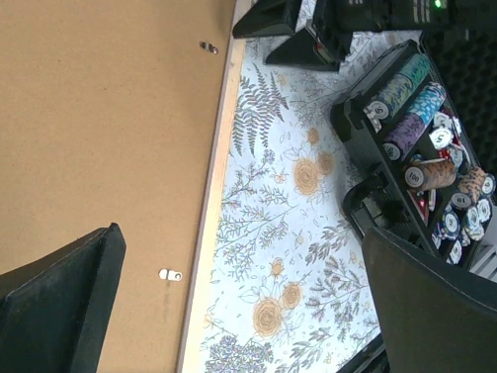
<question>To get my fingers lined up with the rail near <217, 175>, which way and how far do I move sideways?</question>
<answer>2.9 cm to the left</answer>
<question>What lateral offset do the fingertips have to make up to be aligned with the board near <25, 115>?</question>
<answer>17.3 cm to the left</answer>
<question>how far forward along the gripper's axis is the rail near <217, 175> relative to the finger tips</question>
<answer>About 20.0 cm</answer>
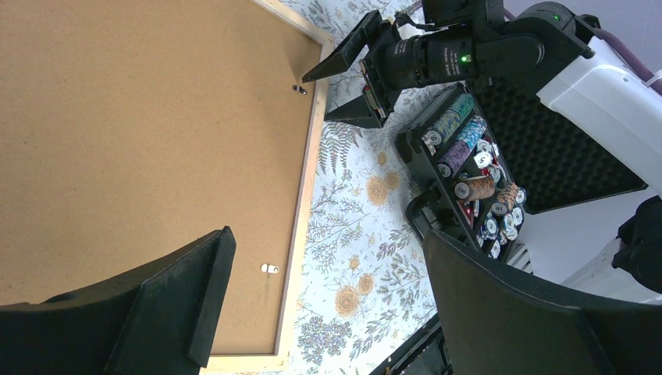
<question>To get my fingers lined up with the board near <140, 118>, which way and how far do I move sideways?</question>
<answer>18.7 cm to the left</answer>
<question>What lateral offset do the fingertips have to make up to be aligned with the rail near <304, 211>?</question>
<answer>3.3 cm to the left</answer>
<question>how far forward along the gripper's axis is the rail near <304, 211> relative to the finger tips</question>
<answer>About 17.4 cm</answer>
